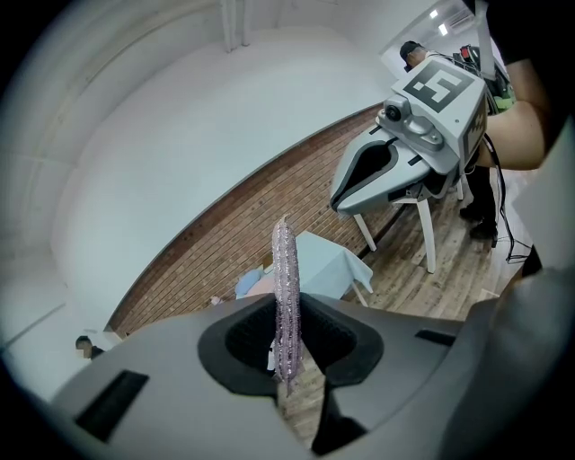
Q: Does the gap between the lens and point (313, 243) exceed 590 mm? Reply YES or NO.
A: YES
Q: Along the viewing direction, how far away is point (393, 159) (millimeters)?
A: 109 mm
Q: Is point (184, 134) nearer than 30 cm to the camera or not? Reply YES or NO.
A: NO
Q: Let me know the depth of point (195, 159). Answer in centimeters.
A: 87.8 cm
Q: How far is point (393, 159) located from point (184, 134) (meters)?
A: 1.363 m
